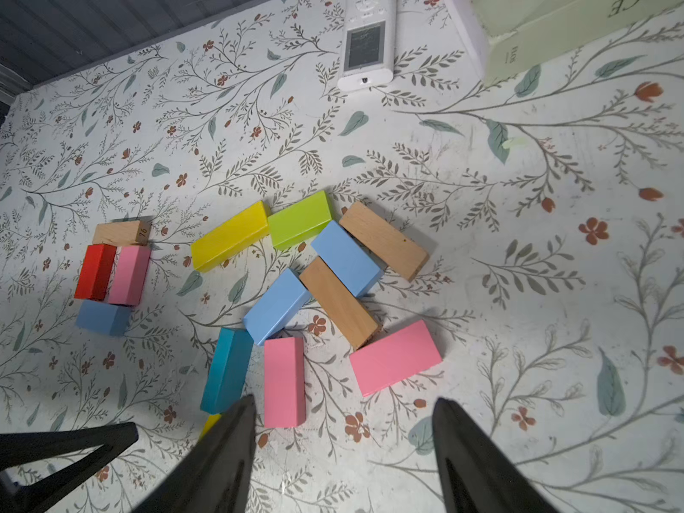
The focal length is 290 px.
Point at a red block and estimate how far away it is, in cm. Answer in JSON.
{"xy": [93, 282], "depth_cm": 32.7}
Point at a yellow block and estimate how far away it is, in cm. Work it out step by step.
Pixel: (244, 228)
Edges: (193, 261), (267, 215)
Apparent size = sqrt((267 - 193)^2 + (261 - 215)^2) = 87 px
Physical size: about 8.9 cm
Depth = focal length * physical size / apparent size = 290 * 8.9 / 87 = 29.7 cm
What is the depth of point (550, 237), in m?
0.202
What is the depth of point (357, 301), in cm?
22.6
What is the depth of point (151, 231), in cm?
34.0
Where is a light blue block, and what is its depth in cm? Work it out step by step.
Pixel: (287, 294)
Edges: (250, 334), (299, 281)
Apparent size = sqrt((299 - 250)^2 + (334 - 281)^2) = 72 px
Physical size: about 6.0 cm
Depth = focal length * physical size / apparent size = 290 * 6.0 / 72 = 24.2 cm
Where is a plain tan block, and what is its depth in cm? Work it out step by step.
Pixel: (347, 312)
Edges: (307, 267), (368, 338)
Apparent size = sqrt((368 - 307)^2 + (338 - 267)^2) = 94 px
Physical size: about 7.5 cm
Depth = focal length * physical size / apparent size = 290 * 7.5 / 94 = 23.1 cm
